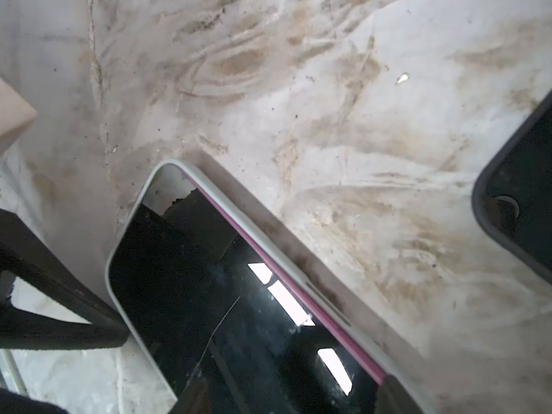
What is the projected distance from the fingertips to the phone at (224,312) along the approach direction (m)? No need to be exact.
Approx. 0.04 meters.
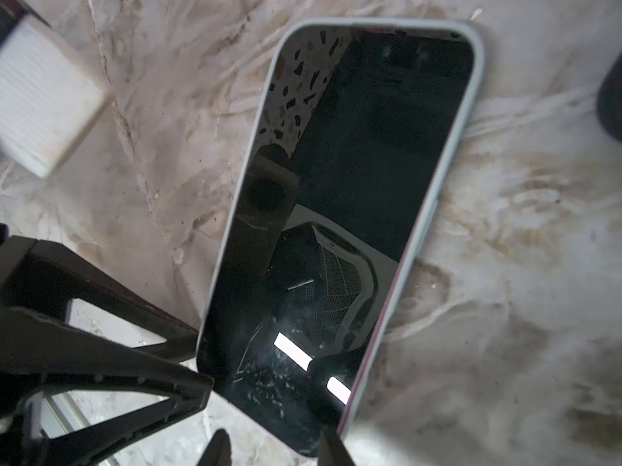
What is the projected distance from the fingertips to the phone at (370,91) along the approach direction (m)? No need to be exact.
Approx. 0.06 meters.
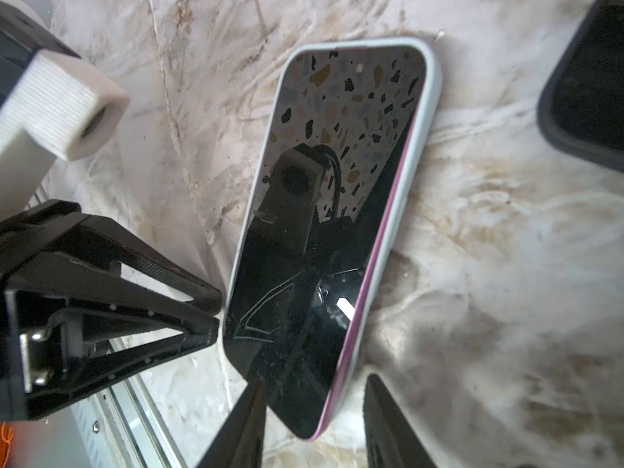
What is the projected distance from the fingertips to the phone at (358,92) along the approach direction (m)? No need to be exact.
Approx. 0.06 meters.
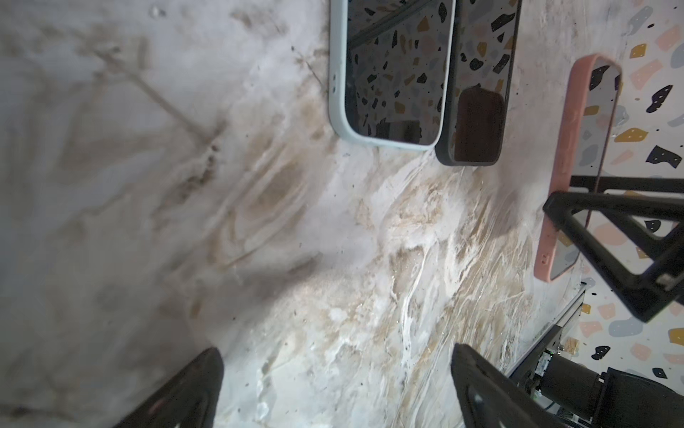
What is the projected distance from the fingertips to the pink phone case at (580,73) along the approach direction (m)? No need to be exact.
Approx. 0.11 meters.
